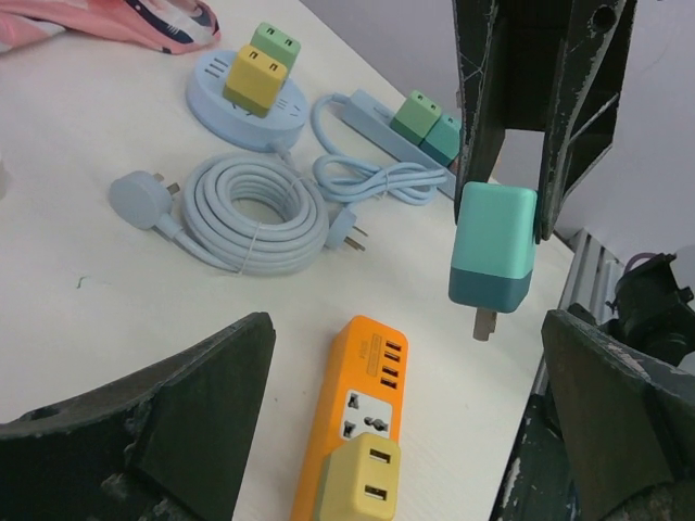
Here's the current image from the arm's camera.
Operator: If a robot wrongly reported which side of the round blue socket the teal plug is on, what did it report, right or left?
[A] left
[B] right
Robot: A
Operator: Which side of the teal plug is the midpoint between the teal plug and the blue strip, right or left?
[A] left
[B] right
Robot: A
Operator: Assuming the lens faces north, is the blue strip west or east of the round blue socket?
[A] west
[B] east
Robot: B
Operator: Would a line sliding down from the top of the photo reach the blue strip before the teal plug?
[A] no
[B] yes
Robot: B
